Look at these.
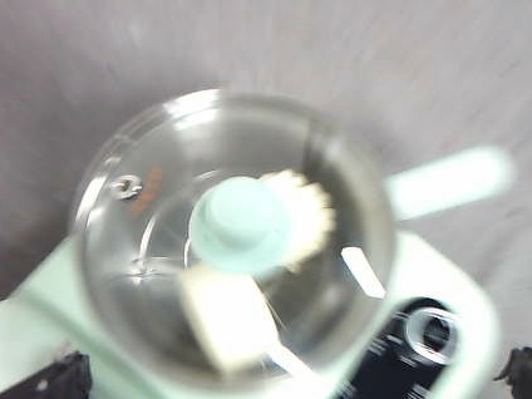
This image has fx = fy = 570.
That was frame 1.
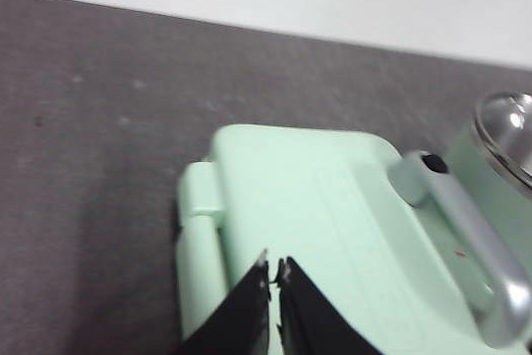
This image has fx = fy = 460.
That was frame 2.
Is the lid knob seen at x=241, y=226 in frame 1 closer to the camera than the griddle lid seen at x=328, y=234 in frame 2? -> yes
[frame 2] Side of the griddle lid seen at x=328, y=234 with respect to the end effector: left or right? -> right
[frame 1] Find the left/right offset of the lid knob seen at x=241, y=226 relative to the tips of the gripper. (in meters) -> left 0.026
